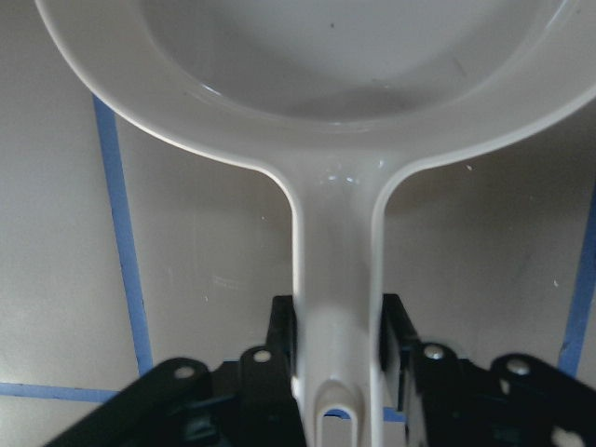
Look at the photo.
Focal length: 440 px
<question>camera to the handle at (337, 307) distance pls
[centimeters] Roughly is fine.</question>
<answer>About 15 cm.</answer>
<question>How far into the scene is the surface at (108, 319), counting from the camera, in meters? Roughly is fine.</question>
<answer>About 0.25 m.</answer>
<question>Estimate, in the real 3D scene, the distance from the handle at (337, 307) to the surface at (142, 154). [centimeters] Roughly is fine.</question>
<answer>About 13 cm.</answer>
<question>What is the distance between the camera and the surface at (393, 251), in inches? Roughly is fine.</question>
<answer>About 9 in.</answer>
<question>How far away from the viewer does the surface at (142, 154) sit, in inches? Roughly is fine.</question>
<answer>About 9 in.</answer>
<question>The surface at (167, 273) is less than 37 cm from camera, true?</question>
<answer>Yes.</answer>
